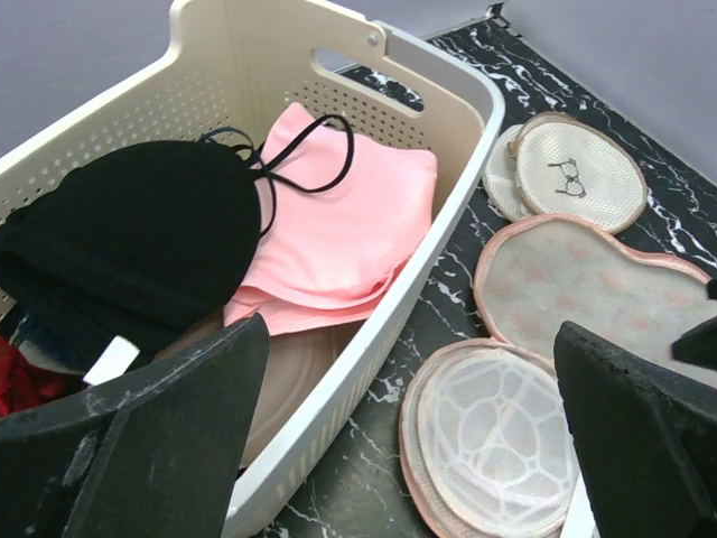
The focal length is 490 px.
L/R offset to the red cloth near [16, 386] from the tips, in mm?
Answer:
258 millimeters left
Straight-line distance, gripper fingertips to the pink garment near [338, 243], in mm?
Answer:
203 millimeters
The cream perforated basket near [236, 67] is how far from the camera, in mm?
Answer:
432 millimeters
Looking at the gripper, is the cream perforated basket near [236, 67] off to its left or its right?
Answer:
left
How far must you still advance to be level with the red cloth near [16, 386], in mm?
Answer:
60 millimeters
